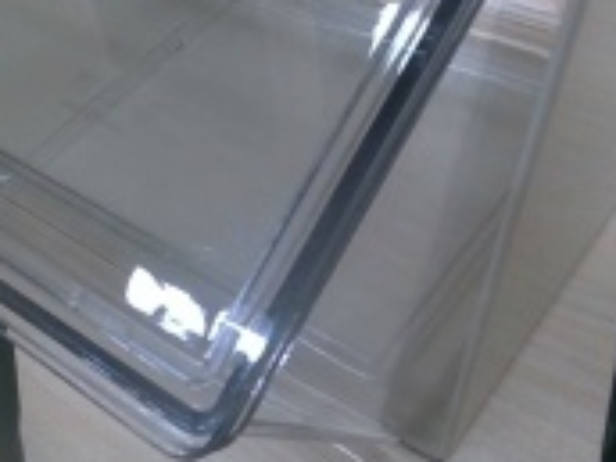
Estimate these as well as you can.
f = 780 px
Looking at this photo, what's the depth of the spot at pixel [98, 37]? No need to be exact. Say it as you would aloud.

Twenty-six centimetres.

does the spot at pixel [259, 51] exceed 50 centimetres in distance from the camera
True or false?

False.

Quick one: depth of the spot at pixel [273, 123]? No need to be exact. Say it as you would aloud.

Twenty-two centimetres.

Let me know the depth of the spot at pixel [453, 456]. No need to be exact. Say it as you would aloud.

Sixteen centimetres.

Of the two, the spot at pixel [567, 109] and the spot at pixel [445, 55], which is closest to the camera?

The spot at pixel [445, 55].

From this vantage point, how far off is the spot at pixel [506, 220]? No need to be exact. Say it as you would aloud.

Twelve centimetres.

